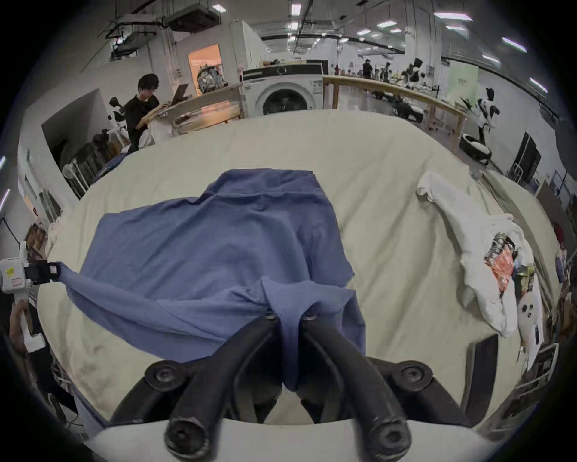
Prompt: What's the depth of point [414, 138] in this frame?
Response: 46.8 cm, roughly.

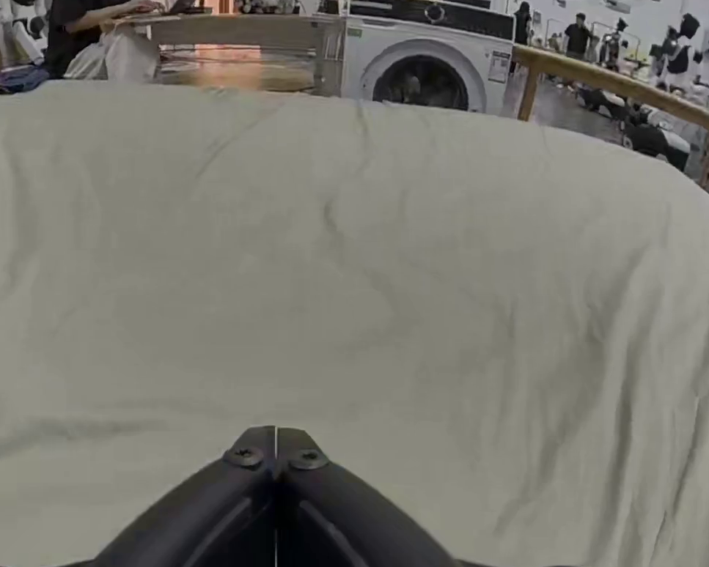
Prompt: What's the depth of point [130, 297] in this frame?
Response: 27.4 cm, roughly.

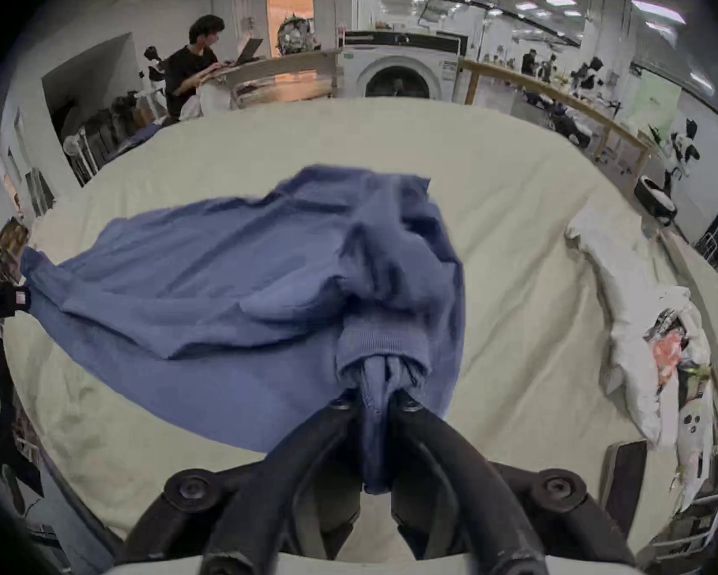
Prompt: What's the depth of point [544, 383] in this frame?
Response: 17.1 cm, roughly.

